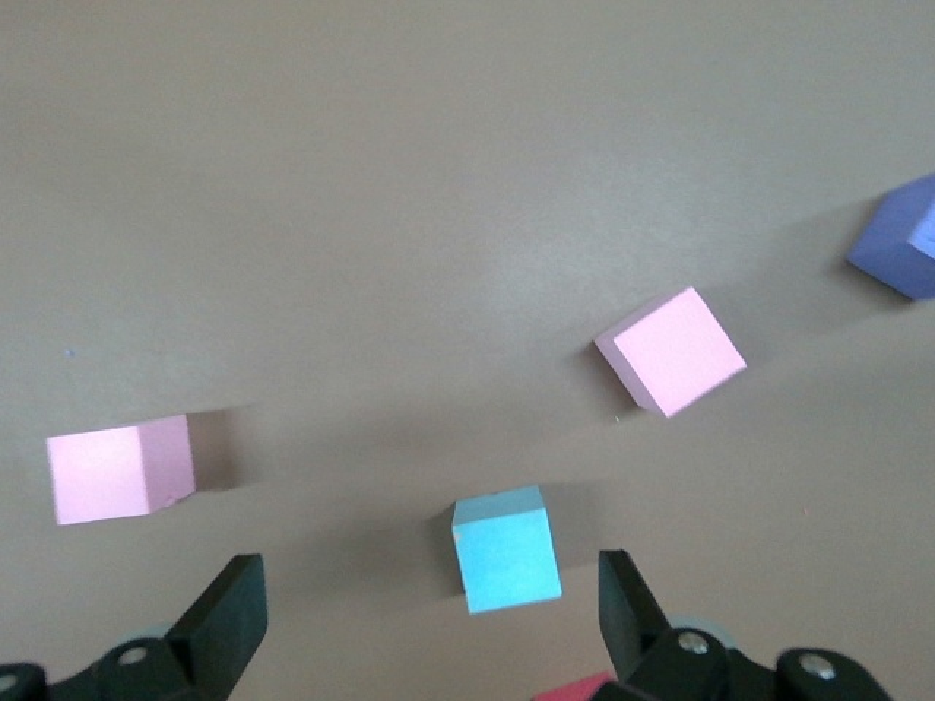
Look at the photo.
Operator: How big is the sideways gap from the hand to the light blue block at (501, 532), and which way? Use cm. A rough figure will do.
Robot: Lining my fingers up with the light blue block at (501, 532) takes a sideways move of 3 cm to the right.
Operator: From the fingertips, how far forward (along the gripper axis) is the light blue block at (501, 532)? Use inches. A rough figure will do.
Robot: In the pointing direction, the distance still to close between the jaws and the light blue block at (501, 532) is 7 in.
